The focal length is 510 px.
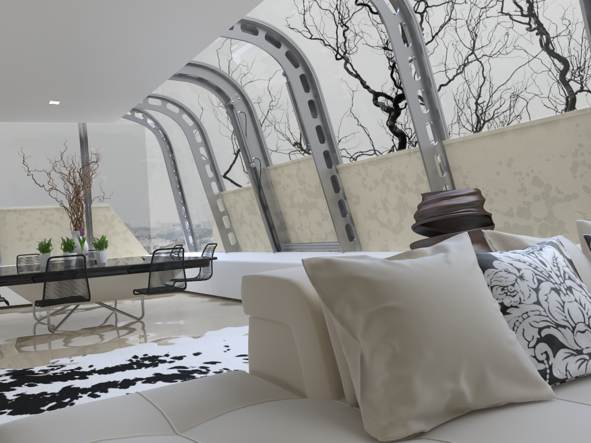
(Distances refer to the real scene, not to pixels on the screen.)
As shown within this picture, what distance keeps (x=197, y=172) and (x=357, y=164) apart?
13.9 feet

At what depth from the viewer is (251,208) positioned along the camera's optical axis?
7808mm

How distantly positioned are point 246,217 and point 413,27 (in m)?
4.30

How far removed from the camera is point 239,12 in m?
4.37

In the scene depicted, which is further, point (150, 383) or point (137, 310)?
point (137, 310)

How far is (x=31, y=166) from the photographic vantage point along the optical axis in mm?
8937

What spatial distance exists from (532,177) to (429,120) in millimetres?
1034

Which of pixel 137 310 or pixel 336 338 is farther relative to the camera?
pixel 137 310

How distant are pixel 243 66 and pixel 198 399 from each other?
5.43 metres

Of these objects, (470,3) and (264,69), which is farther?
(264,69)

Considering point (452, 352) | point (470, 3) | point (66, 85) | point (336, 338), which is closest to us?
point (452, 352)

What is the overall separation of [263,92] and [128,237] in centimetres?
460

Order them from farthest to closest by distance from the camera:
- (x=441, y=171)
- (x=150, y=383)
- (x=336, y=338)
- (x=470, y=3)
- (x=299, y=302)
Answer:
(x=441, y=171) → (x=470, y=3) → (x=150, y=383) → (x=299, y=302) → (x=336, y=338)

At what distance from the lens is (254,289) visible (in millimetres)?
1967

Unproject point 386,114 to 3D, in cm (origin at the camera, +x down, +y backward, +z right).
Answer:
(-107, -511, 91)

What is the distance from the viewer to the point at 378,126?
5.25 m

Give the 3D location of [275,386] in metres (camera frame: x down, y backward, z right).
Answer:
(0.57, -1.78, -0.07)

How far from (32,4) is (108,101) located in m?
2.88

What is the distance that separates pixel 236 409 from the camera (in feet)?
5.13

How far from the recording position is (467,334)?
1.37 metres

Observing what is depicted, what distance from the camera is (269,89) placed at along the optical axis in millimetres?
6489

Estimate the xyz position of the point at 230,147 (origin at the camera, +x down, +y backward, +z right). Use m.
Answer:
(-1.14, -7.84, -0.99)

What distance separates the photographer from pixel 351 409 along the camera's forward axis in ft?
4.91
